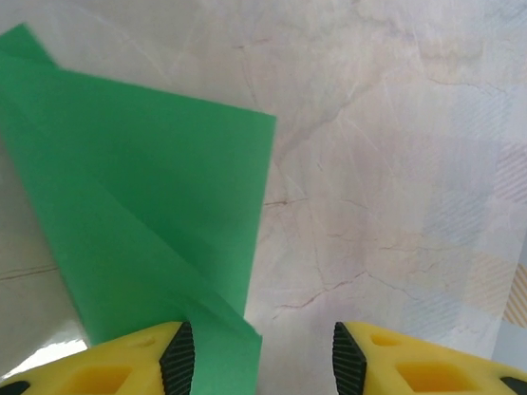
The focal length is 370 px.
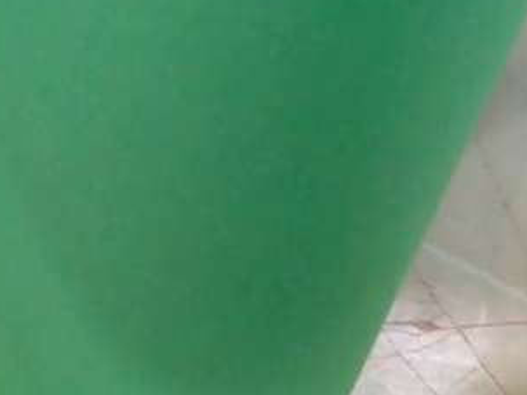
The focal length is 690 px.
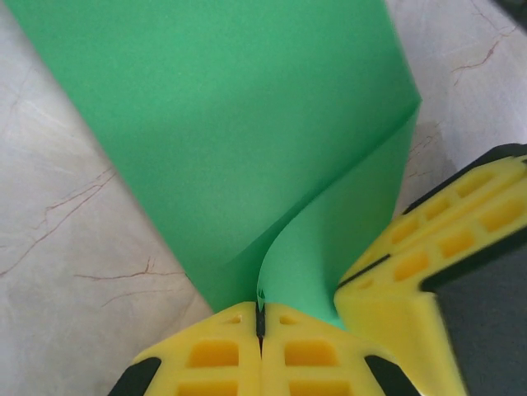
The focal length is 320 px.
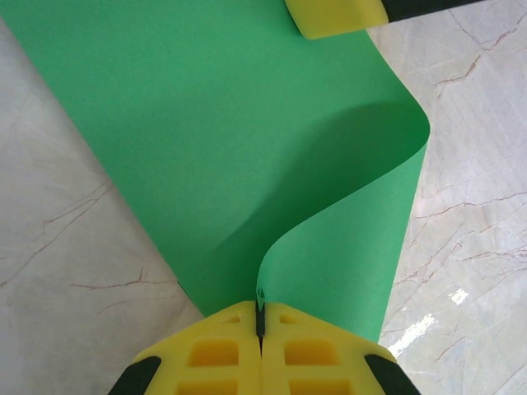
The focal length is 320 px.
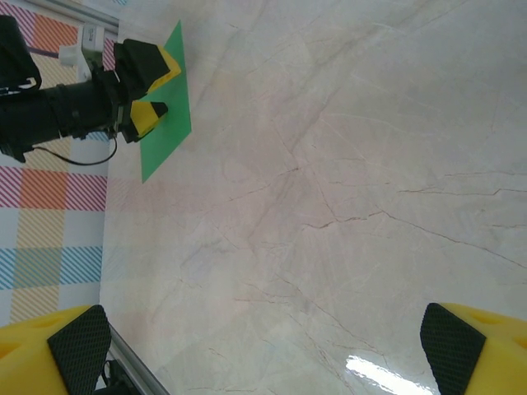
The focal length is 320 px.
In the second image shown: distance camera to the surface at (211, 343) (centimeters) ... 7.5
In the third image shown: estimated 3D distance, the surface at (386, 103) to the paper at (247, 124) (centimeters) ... 5.1
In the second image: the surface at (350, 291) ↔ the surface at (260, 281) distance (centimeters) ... 1.0
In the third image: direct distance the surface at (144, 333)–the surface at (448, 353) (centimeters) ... 7.3
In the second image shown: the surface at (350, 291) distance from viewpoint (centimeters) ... 7.2
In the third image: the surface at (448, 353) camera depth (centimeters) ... 6.8
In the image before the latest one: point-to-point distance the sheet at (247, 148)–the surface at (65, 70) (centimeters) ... 4.9
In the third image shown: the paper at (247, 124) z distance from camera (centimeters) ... 9.1
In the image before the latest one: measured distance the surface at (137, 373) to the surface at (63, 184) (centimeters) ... 4.9
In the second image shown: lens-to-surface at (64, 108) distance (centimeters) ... 6.4
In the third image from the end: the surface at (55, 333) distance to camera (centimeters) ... 7.7
